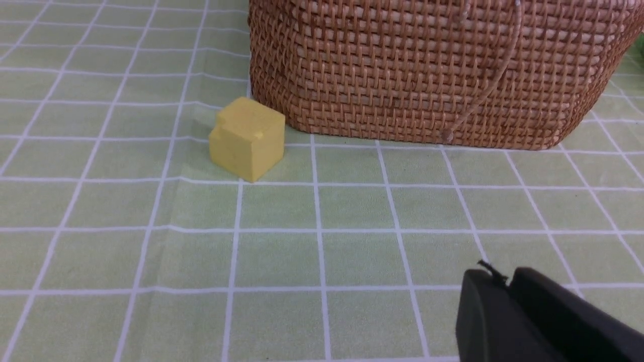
Input: What does the yellow cube measure across?
Output: ~4.8 cm
Input: How far is the yellow cube from me, looking through this camera?
Output: ~27.0 cm
